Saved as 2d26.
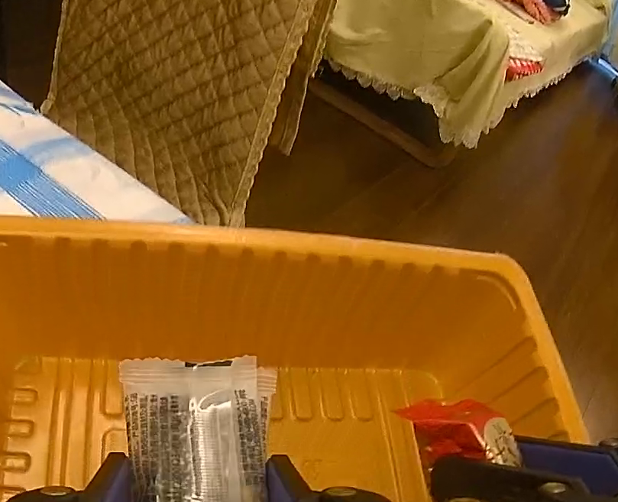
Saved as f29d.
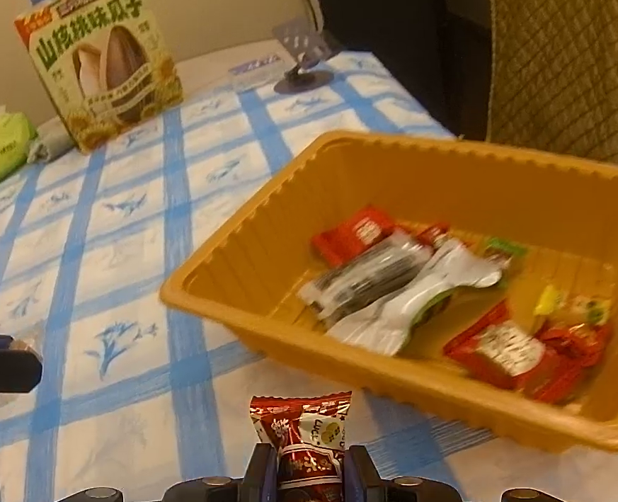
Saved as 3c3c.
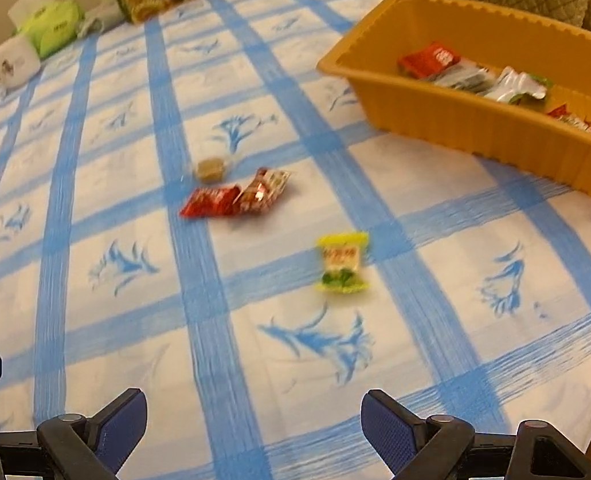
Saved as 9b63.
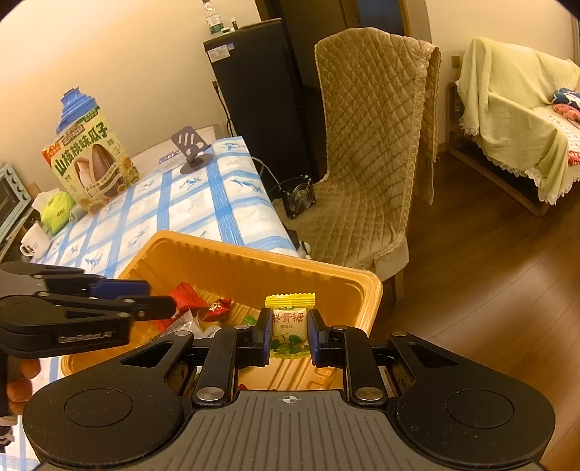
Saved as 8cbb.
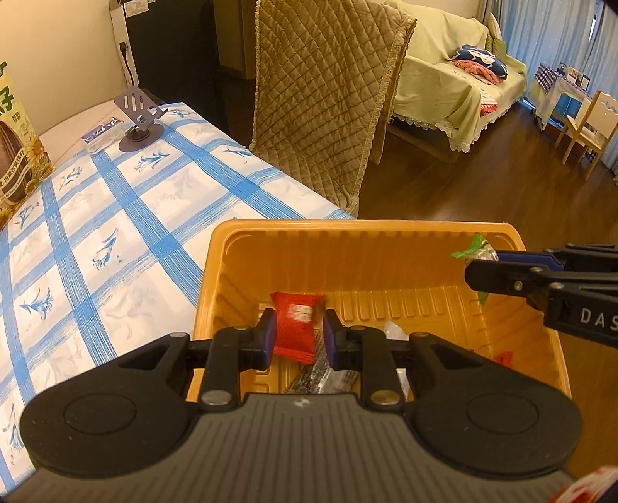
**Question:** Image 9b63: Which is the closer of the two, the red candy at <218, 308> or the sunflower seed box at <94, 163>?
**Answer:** The red candy, it seems.

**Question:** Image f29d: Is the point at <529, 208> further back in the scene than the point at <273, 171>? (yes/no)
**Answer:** No.

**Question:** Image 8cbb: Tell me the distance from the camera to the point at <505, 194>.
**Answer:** I'd estimate 152 centimeters.

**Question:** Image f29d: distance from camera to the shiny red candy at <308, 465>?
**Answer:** Around 13 centimeters.

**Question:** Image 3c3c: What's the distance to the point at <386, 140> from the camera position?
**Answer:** It's roughly 34 centimeters from the lens.

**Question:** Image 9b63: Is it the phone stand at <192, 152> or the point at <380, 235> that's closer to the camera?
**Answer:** The phone stand at <192, 152> sits closer.

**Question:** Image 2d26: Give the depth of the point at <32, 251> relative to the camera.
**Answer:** Around 21 centimeters.

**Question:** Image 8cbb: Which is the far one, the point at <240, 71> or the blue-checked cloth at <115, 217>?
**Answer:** It would be the point at <240, 71>.

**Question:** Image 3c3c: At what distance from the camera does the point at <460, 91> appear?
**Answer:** 26 centimeters or so.

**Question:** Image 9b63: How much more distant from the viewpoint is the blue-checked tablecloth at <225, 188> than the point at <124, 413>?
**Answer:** About 43 centimeters.

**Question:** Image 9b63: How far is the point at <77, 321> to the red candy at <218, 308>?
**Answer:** Close to 17 centimeters.

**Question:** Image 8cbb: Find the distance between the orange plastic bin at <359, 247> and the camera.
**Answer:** That's 23 centimeters.

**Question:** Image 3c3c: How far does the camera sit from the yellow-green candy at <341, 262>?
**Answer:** The camera is 25 centimeters from the yellow-green candy at <341, 262>.

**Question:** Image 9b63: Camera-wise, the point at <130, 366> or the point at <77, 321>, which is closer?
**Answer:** The point at <130, 366> is closest.

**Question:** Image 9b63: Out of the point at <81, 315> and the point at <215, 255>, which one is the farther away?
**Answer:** The point at <215, 255> lies farther out.

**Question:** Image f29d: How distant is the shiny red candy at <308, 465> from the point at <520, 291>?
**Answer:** About 25 centimeters.

